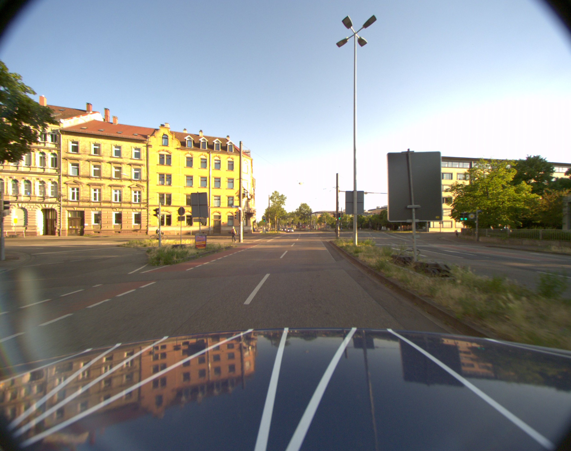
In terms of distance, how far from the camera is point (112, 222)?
105 feet

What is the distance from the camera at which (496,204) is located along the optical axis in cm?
2147

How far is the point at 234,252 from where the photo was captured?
44.3ft

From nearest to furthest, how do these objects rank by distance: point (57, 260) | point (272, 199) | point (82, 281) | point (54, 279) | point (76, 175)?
point (82, 281) → point (54, 279) → point (57, 260) → point (76, 175) → point (272, 199)

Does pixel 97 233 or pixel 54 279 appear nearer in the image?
pixel 54 279

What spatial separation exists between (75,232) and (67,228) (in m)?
1.07

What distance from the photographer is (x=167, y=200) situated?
35.1m

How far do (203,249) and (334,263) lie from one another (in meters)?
8.32

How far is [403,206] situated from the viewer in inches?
223

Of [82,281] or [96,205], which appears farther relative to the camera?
[96,205]

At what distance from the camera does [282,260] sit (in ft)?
32.6

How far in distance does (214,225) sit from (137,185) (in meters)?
13.5

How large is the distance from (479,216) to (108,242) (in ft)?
134

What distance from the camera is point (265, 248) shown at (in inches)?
629

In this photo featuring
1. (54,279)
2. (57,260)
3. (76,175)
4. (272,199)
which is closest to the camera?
(54,279)

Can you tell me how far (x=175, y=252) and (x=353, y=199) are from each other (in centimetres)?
1168

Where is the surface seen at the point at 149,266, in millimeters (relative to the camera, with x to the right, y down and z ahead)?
(-6262, 1750, 9121)

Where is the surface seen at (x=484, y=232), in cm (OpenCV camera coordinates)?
(2124, 47, 2156)

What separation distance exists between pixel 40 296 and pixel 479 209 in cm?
3669

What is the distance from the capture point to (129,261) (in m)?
10.6

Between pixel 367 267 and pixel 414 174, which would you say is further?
pixel 367 267

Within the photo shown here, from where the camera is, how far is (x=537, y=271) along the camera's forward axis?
25.1 feet

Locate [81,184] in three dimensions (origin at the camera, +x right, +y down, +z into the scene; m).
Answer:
(-31.24, -6.61, 30.55)
